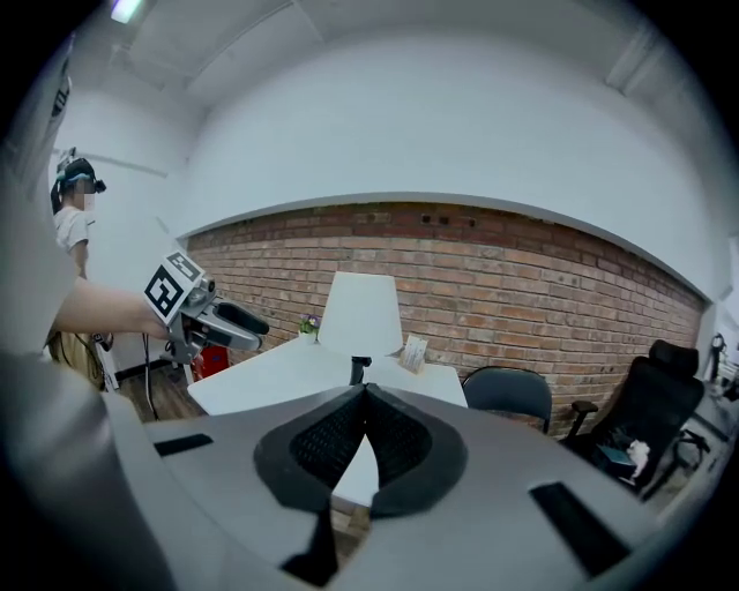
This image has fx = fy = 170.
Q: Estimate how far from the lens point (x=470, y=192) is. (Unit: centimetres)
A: 50 centimetres.
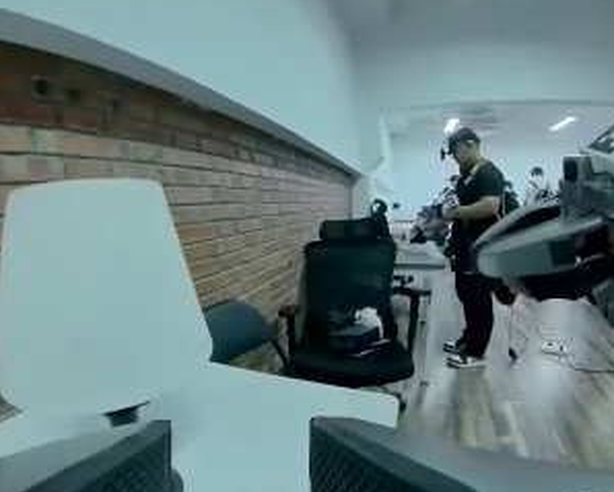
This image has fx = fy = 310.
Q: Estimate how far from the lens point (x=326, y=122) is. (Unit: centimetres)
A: 193 centimetres.
